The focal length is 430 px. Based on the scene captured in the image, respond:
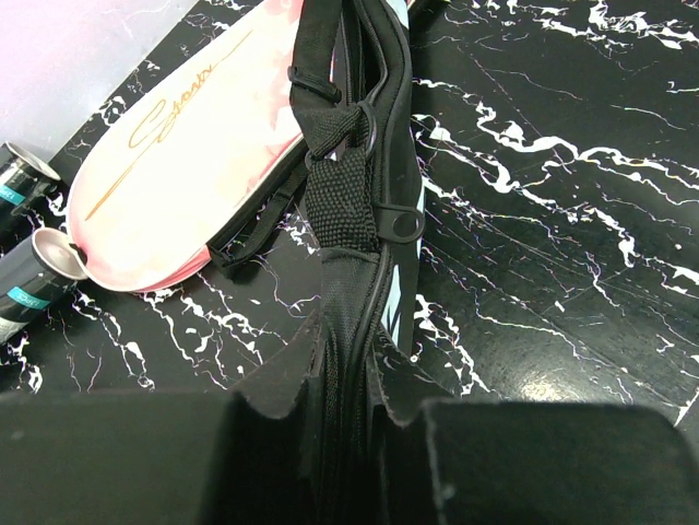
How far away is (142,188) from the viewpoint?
440mm

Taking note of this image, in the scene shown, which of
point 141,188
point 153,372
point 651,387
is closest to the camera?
point 651,387

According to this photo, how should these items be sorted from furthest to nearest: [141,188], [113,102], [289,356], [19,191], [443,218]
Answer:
1. [113,102]
2. [19,191]
3. [141,188]
4. [443,218]
5. [289,356]

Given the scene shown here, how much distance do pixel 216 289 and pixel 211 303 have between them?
0.047 feet

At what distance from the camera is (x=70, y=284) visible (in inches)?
17.16

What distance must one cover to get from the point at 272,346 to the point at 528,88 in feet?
1.03

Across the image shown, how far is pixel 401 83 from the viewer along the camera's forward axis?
161 millimetres

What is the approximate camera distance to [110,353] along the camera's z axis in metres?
0.41

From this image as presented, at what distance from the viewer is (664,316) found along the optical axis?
0.897 feet

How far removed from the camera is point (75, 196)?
0.47 meters

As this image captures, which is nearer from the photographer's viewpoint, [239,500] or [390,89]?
[239,500]

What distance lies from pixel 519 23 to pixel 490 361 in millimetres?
317

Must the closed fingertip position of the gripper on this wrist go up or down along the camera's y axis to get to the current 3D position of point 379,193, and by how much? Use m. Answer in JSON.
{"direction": "up", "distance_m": 0.043}

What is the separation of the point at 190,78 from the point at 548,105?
383mm

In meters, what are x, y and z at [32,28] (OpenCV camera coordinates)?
(-0.370, -0.275, 0.490)

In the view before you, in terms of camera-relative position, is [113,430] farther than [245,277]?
No

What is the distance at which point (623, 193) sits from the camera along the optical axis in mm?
310

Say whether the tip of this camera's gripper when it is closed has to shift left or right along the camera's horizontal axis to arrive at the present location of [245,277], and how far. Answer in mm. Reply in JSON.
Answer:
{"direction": "left", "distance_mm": 96}

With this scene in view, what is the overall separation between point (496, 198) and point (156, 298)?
33.0cm

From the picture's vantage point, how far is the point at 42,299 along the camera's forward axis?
0.43 meters

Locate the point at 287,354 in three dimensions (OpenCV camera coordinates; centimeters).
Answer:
(-1.5, 2.1, 10.2)

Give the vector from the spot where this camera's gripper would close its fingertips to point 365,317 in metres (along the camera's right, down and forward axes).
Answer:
(0.006, -0.005, -0.029)

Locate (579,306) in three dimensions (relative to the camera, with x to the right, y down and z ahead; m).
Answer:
(0.158, 0.028, 0.292)

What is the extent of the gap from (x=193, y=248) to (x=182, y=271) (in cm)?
2.5

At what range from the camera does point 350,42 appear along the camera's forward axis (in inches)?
6.54

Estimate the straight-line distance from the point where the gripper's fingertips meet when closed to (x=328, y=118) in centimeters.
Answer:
7.2
